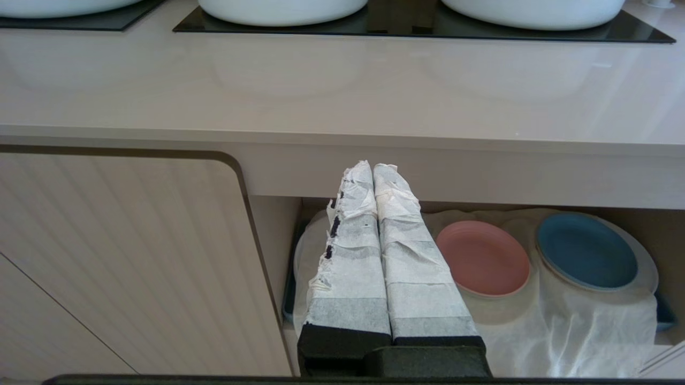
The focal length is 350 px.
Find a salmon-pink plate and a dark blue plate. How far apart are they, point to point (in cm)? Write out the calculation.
Salmon-pink plate: at (483, 258), depth ≈ 74.7 cm
Dark blue plate: at (586, 251), depth ≈ 74.5 cm
Difference across the image ≈ 22.2 cm
Depth difference = 74.7 - 74.5 = 0.2 cm
Distance = sqrt(difference across the image^2 + depth difference^2) = sqrt(22.2^2 + 0.2^2) = 22.2 cm
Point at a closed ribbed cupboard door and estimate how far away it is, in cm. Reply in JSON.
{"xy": [123, 256], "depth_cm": 52.2}
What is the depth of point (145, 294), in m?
0.59
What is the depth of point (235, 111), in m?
0.39
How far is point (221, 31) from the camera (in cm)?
55.3
